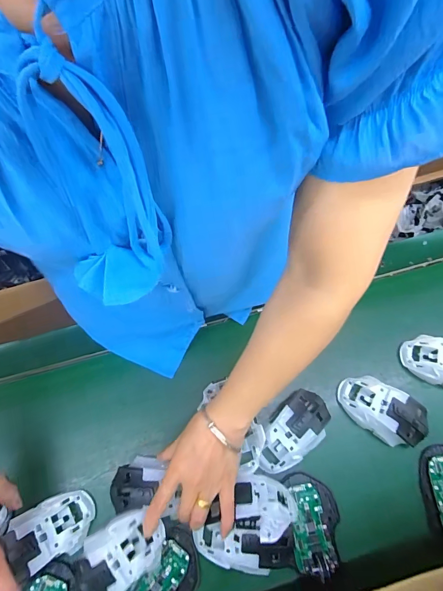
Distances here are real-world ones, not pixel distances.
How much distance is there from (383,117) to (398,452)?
44.5 cm

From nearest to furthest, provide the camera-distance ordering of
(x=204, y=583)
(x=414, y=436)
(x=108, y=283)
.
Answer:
(x=108, y=283)
(x=204, y=583)
(x=414, y=436)

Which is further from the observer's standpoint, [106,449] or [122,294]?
[106,449]

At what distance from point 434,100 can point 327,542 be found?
45.5 centimetres

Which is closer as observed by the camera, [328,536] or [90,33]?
[90,33]

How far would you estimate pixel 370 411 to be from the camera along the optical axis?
44.5 cm

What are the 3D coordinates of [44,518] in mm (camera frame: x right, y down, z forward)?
(-204, 257, 395)

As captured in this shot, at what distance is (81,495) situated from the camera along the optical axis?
0.42m

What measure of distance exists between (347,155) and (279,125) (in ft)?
0.16

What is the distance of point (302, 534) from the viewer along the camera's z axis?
0.41 metres

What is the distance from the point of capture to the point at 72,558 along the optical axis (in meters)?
0.40

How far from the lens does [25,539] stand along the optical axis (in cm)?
39.1

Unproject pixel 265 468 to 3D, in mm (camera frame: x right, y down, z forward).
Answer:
(56, 221, 437)

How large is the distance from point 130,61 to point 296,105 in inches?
2.86

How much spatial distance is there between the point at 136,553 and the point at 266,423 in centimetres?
20.3

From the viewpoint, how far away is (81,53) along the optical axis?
13.1 cm

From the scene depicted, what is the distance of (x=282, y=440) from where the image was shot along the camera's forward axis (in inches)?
17.00

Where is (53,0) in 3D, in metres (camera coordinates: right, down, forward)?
(-0.057, -0.100, 0.116)

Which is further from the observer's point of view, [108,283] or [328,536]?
[328,536]

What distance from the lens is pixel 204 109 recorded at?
0.15m

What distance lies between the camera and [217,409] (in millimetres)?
378

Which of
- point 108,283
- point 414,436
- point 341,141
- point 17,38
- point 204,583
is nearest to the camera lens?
point 17,38

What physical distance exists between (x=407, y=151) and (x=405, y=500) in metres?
0.46
